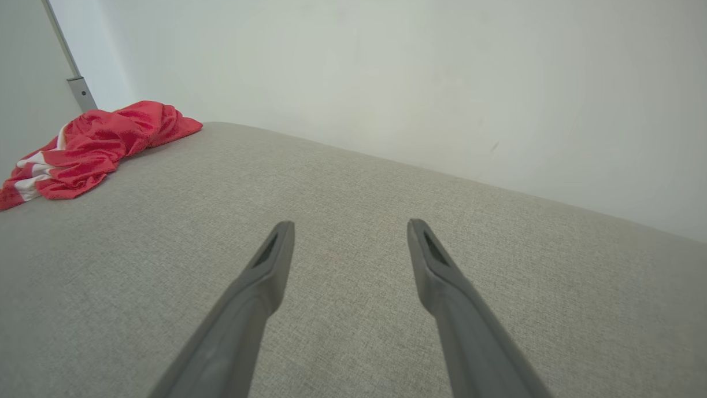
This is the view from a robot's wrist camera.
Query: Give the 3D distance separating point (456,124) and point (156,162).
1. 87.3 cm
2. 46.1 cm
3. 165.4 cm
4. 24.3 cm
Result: 2
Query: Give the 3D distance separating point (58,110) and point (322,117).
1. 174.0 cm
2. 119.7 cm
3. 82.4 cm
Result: 3
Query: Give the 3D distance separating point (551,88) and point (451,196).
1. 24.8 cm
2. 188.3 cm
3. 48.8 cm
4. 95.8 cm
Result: 1
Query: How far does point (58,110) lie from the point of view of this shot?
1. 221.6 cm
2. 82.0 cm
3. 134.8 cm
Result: 2
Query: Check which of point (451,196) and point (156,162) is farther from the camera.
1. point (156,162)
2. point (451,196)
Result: 1
